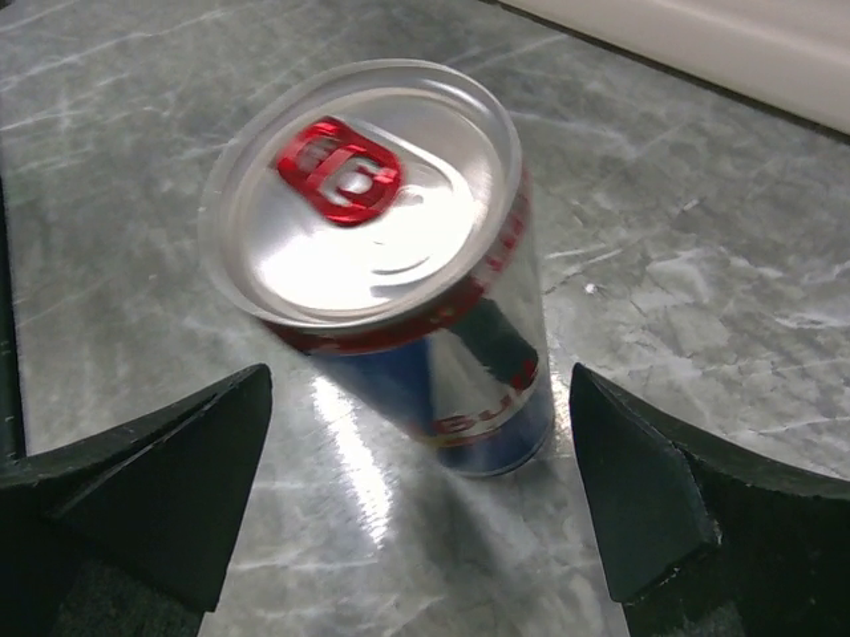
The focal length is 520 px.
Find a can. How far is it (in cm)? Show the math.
Location: (364, 224)
Endpoints: (324, 372), (514, 129)
Span in the image = sqrt((514 - 324)^2 + (372 - 129)^2) = 308 px
Actual span ≈ 5.0 cm
Depth = focal length * actual span / span in the image = 520 * 5.0 / 308 = 8.4 cm
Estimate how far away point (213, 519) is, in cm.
11.3
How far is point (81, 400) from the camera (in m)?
0.25
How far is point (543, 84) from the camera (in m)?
0.26
